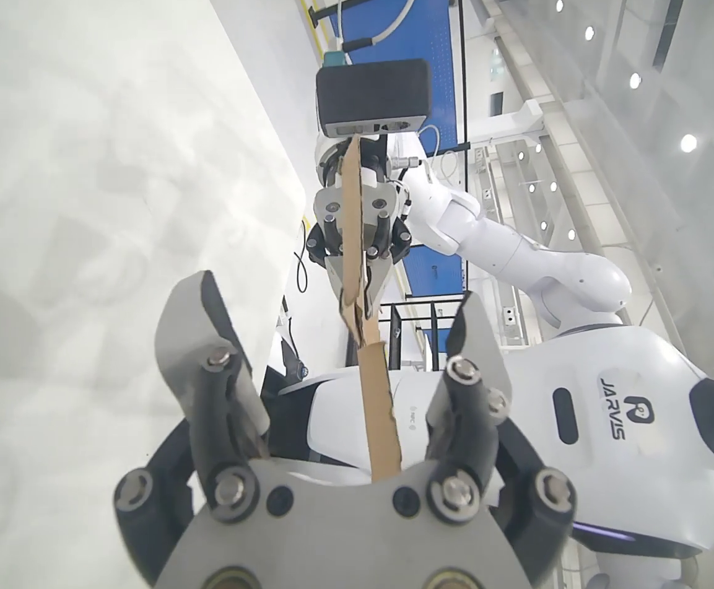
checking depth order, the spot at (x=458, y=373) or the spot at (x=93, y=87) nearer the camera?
the spot at (x=458, y=373)
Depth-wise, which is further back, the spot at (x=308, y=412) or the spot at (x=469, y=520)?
the spot at (x=308, y=412)
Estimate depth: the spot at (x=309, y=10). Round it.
225 centimetres
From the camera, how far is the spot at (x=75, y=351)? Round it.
24 centimetres
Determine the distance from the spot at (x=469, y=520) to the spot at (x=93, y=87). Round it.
41 centimetres
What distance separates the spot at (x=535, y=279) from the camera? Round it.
56 centimetres
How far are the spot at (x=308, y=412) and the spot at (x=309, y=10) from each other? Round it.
301 centimetres
